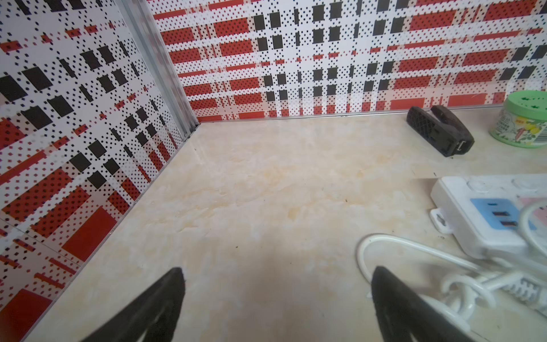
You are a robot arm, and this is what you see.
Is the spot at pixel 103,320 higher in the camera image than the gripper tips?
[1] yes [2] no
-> [2] no
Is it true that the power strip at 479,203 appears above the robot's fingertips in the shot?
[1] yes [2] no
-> [1] yes
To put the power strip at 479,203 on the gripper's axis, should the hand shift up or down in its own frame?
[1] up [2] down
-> [2] down
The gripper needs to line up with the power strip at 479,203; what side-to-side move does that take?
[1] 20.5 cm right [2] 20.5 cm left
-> [1] 20.5 cm right
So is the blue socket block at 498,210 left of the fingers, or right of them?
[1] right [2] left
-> [1] right
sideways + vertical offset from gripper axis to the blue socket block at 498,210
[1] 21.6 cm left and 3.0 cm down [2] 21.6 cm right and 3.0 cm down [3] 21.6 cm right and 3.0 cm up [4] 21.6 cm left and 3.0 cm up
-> [2] 21.6 cm right and 3.0 cm down
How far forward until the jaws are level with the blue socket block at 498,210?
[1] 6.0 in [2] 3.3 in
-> [2] 3.3 in
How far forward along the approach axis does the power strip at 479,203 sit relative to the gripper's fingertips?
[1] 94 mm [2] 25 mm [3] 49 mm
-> [1] 94 mm
